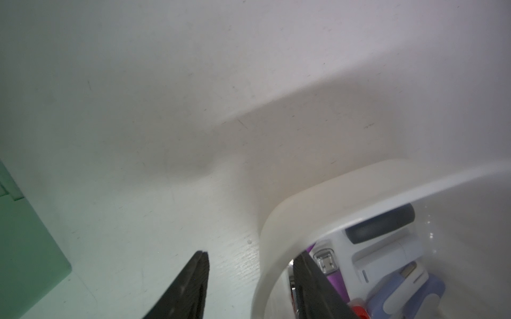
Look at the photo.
Along its own axes, the gripper should go toward the cropped usb flash drive near (x=405, y=281) by 127 mm right and 66 mm down.
Along where the gripper points, the separation between its tips and the cropped usb flash drive near (x=405, y=281) is 27 mm.
